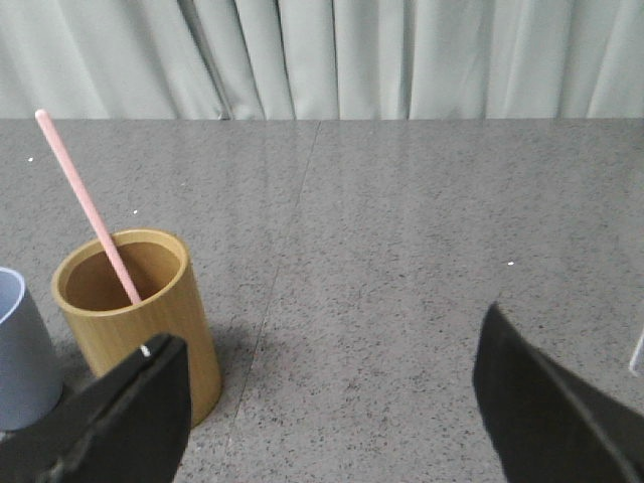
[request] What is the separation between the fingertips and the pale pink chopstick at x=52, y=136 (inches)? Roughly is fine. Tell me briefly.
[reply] 11 in in a straight line.
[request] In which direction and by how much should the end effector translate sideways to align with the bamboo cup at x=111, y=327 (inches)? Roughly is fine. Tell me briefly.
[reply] Close to 5 in to the left.
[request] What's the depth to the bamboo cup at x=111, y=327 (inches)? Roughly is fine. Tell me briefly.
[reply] About 11 in from the camera.
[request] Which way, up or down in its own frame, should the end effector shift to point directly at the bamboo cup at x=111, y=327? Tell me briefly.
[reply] Shift down.
